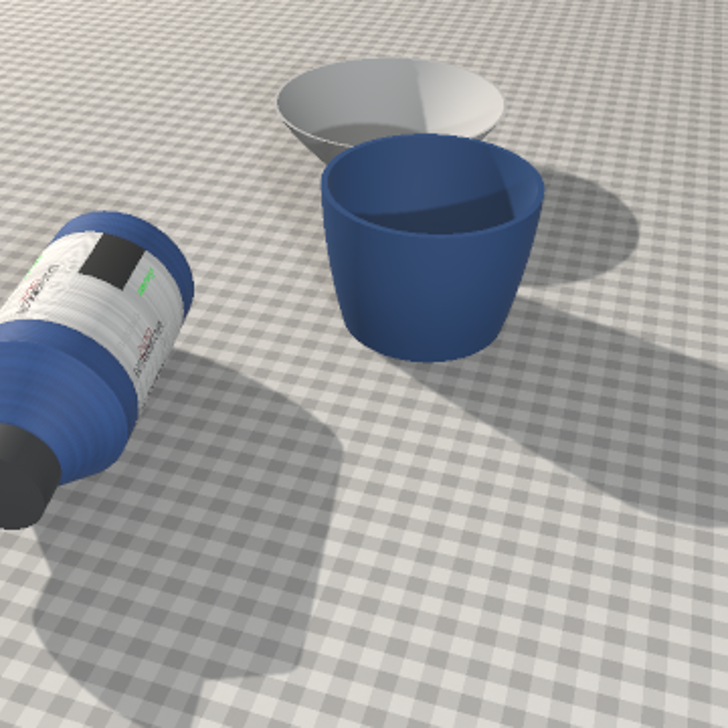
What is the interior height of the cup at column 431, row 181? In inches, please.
about 2.2 inches

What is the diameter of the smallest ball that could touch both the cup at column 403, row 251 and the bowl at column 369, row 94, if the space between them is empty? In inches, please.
about 1.0 inches

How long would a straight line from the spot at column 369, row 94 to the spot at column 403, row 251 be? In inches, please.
about 7.9 inches

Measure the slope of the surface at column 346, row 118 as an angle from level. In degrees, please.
about 48°

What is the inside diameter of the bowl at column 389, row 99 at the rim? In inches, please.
about 4.2 inches

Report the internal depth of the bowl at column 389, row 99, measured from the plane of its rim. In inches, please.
about 1.4 inches

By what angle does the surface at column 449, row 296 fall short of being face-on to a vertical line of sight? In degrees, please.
about 83°

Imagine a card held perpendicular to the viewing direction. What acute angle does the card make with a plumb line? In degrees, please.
about 38°

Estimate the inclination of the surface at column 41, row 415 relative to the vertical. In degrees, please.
about 44°

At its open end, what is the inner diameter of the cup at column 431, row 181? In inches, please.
about 3.0 inches

